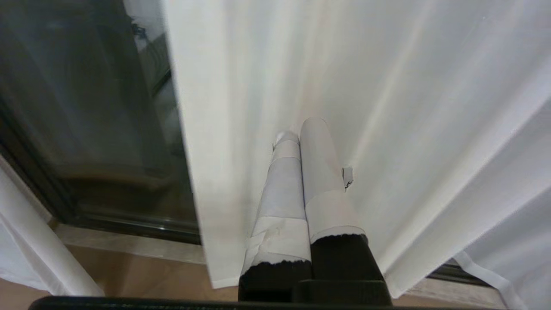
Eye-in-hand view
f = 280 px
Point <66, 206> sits 107.5 cm from the camera.
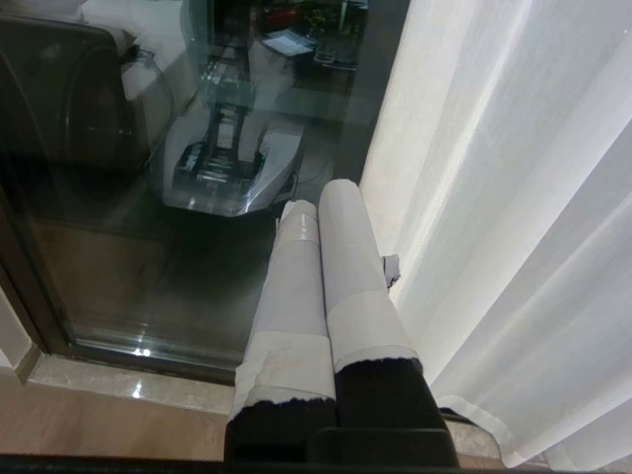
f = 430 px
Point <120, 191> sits 74.9 cm from the camera.
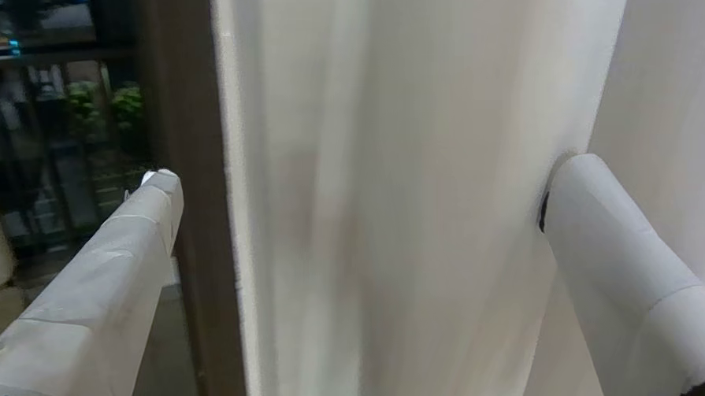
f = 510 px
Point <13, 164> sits 163.5 cm from the camera.
